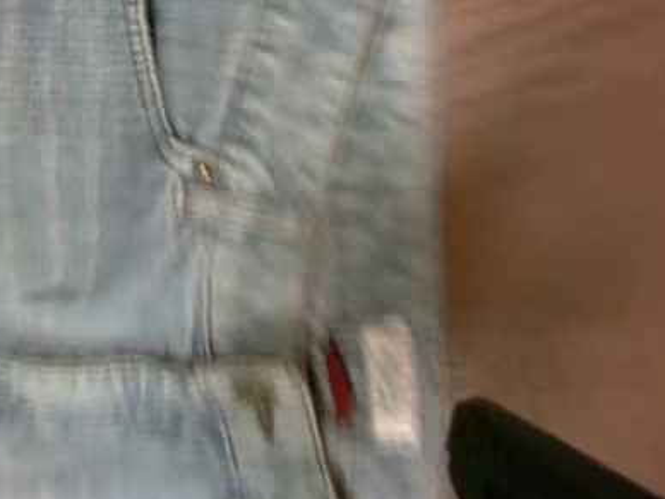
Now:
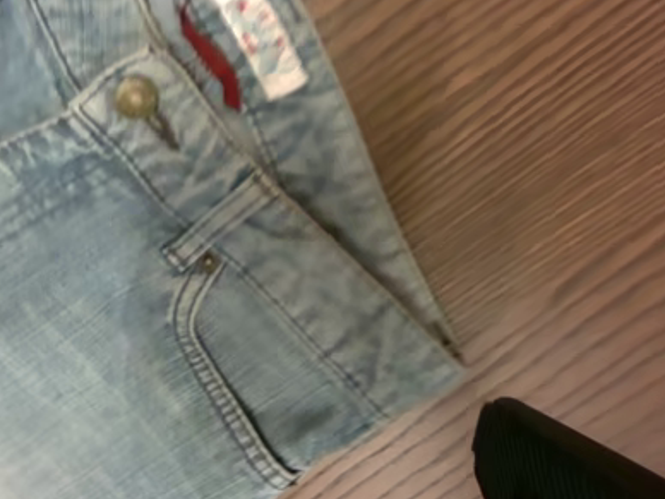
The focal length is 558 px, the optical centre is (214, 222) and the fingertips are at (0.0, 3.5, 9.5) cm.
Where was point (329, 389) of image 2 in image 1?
out of view
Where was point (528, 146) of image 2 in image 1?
out of view
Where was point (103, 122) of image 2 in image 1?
[219, 396]
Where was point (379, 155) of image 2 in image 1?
out of view
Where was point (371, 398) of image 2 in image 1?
out of view
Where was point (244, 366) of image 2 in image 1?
out of view
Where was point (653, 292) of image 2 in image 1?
out of view
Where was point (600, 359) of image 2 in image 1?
out of view
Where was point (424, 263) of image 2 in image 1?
out of view
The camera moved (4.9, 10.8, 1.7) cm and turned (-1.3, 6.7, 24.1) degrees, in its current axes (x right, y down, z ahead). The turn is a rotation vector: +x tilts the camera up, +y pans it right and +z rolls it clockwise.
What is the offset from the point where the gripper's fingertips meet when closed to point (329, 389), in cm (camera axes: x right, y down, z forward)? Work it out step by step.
In image 1: out of view, so can't triangulate
Depth ≈ 25.5 cm
Right of the camera = (x - centre x) × depth / focal length = (329 - 214) × 25.5 / 558 = 5.3 cm
Down from the camera = (y - centre y) × depth / focal length = (389 - 222) × 25.5 / 558 = 7.6 cm
From the fingertips = (right, down, depth) - fingertips = (5.3, 7.6, 25.5) - (0.0, 3.5, 9.5) = (5.3, 4.1, 16.0) cm
Is that point where the fingertips would close? no
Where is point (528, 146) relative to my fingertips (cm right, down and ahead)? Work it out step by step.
In image 1: out of view, so can't triangulate
Depth ≈ 22.5 cm
Right of the camera = (x - centre x) × depth / focal length = (528 - 214) × 22.5 / 558 = 12.7 cm
Down from the camera = (y - centre y) × depth / focal length = (146 - 222) × 22.5 / 558 = -3.1 cm
From the fingertips = (right, down, depth) - fingertips = (12.7, -3.1, 22.5) - (0.0, 3.5, 9.5) = (12.7, -6.6, 13.0) cm
Is that point where the fingertips would close? no
